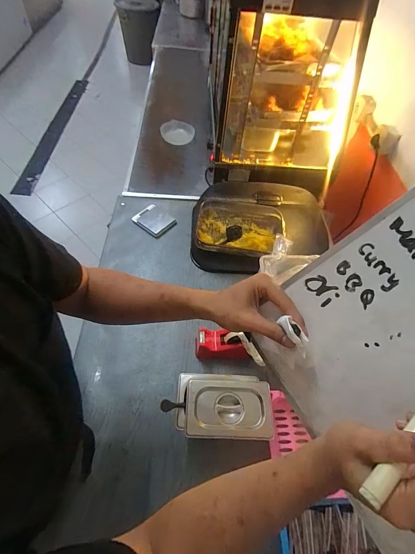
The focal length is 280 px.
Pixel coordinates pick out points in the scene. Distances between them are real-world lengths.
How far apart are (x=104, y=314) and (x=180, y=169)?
96.4 cm

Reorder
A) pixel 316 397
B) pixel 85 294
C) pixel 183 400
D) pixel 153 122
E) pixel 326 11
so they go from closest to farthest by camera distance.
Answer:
1. pixel 316 397
2. pixel 85 294
3. pixel 183 400
4. pixel 326 11
5. pixel 153 122

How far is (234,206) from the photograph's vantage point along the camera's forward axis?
1019mm

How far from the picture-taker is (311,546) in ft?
1.69

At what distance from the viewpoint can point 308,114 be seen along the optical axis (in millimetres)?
922

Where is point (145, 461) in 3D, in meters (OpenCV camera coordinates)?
(-0.133, 0.395, 0.596)

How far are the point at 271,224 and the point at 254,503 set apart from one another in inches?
33.83

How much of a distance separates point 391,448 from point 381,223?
0.19 m

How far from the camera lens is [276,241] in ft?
2.57

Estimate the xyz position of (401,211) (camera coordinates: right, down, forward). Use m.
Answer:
(0.182, -0.061, 0.260)

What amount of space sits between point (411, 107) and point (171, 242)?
1.05 meters

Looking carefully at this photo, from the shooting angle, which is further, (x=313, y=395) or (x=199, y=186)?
(x=199, y=186)

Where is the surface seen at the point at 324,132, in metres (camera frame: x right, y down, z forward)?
(0.451, -0.557, 1.073)

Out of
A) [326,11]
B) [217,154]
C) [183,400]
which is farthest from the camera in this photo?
[217,154]

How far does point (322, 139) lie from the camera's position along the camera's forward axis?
3.565 ft

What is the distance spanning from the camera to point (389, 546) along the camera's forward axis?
28.7 centimetres

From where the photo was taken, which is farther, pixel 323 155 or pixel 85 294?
pixel 323 155

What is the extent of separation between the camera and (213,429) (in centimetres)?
55.4

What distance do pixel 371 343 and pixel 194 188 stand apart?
3.110ft

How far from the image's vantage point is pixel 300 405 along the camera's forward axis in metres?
0.33

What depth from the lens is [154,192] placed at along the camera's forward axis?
3.604 ft

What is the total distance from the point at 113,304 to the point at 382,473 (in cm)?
36.5

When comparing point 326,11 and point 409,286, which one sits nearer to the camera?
point 409,286
